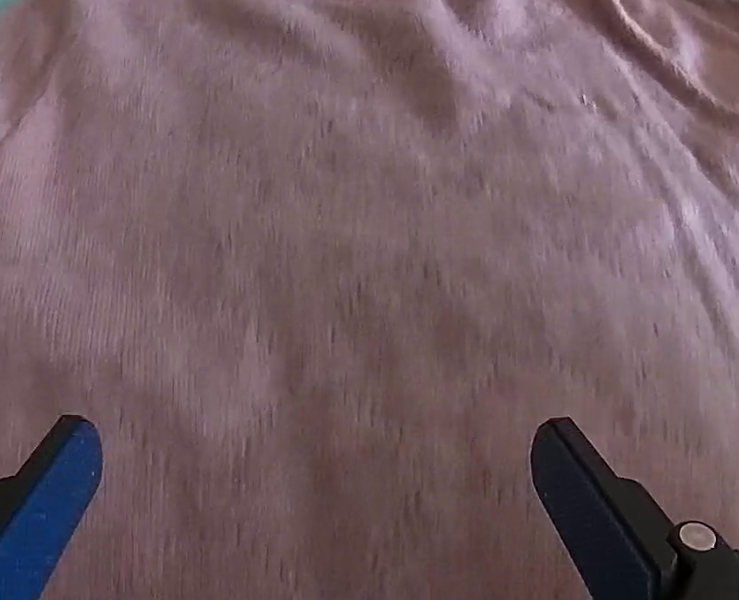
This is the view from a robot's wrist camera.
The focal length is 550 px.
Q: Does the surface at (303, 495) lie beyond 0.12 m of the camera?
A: yes
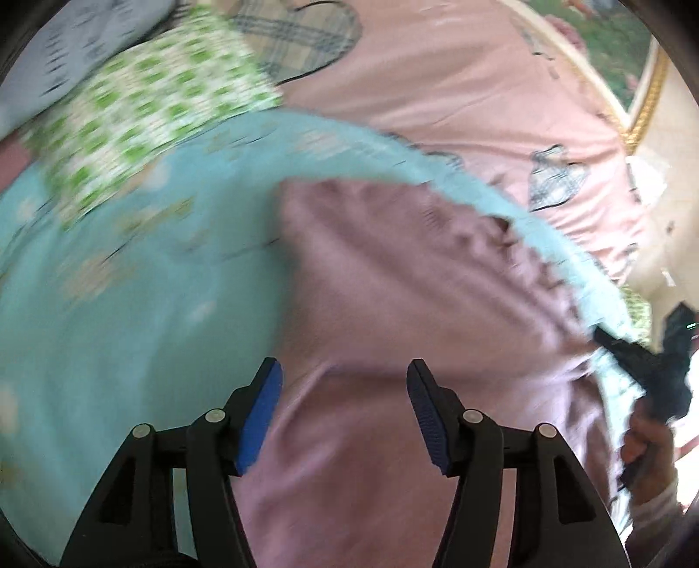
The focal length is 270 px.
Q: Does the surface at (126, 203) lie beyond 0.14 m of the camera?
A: yes
